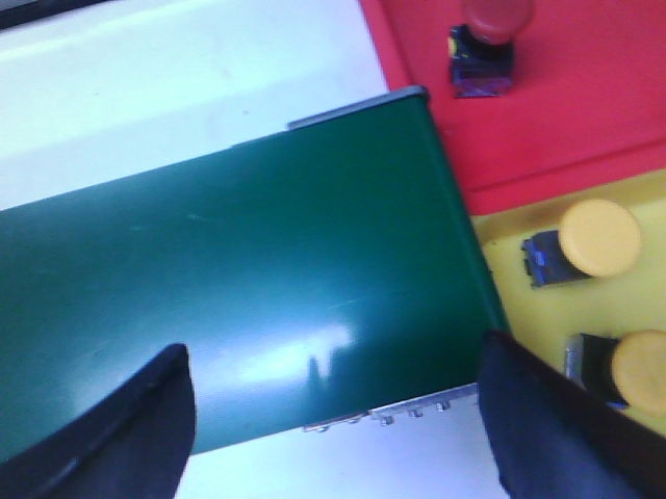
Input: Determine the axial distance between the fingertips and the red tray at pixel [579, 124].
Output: About 24.5 centimetres along the axis.
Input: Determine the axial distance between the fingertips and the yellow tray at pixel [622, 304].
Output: About 18.2 centimetres along the axis.
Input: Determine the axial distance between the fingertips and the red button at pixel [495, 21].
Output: About 20.0 centimetres along the axis.
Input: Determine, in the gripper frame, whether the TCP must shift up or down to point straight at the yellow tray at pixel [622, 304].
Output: Shift down.
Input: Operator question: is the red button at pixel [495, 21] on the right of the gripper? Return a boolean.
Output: true
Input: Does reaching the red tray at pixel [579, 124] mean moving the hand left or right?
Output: Right, no doubt.
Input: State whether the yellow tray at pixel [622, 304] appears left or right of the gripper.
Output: Right for the yellow tray at pixel [622, 304].
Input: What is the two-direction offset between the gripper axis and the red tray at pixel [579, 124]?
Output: To center the red tray at pixel [579, 124] on the tool axis, the gripper moves 15.8 centimetres to the right and 2.2 centimetres up.
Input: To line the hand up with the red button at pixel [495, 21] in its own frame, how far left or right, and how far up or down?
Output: You'd move 8.3 centimetres to the right and 8.2 centimetres up.
